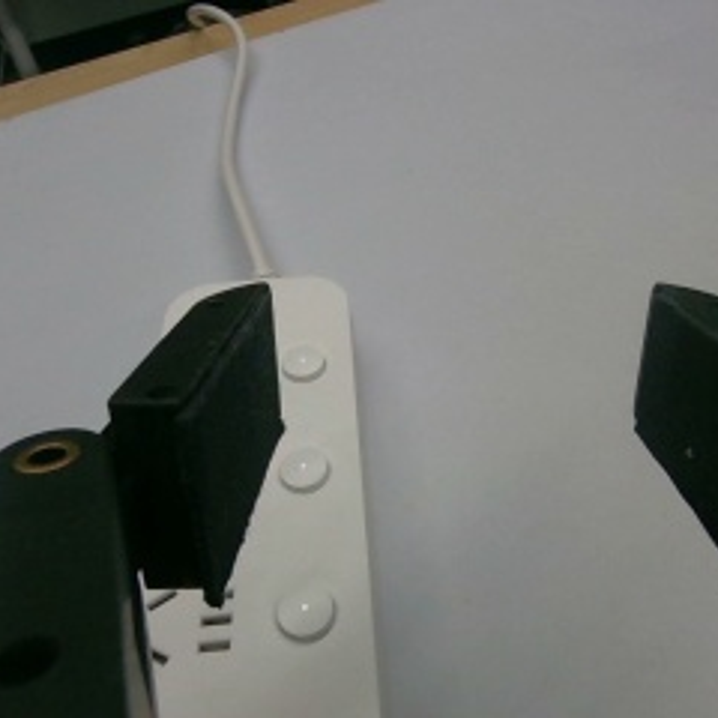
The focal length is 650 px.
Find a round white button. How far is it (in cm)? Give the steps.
Location: (306, 608)
Endpoints: (276, 616), (333, 616)
Size in pixels = 333 - 276 = 57 px
Physical size ≈ 1.4 cm
Depth = focal length · physical size / size in pixels = 650 · 1.4 / 57 = 16.0 cm
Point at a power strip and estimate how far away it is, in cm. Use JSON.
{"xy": [273, 656], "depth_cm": 15.8}
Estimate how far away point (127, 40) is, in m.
1.626
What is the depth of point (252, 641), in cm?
16.1
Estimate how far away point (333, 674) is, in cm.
15.6
